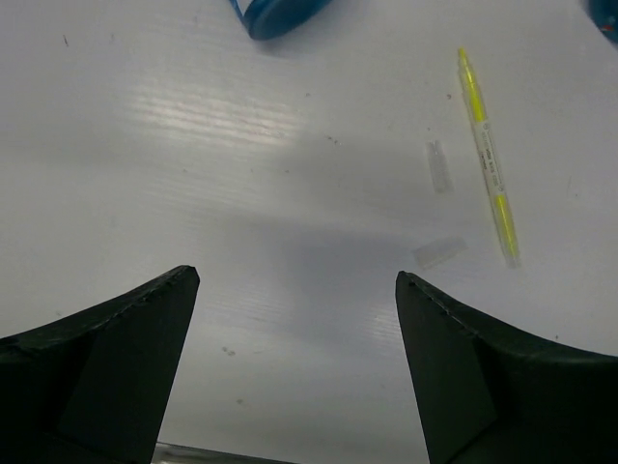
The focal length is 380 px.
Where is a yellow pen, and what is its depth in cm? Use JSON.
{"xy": [473, 97], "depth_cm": 23.3}
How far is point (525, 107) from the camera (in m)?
0.24
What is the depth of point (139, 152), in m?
0.23
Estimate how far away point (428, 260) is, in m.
0.26
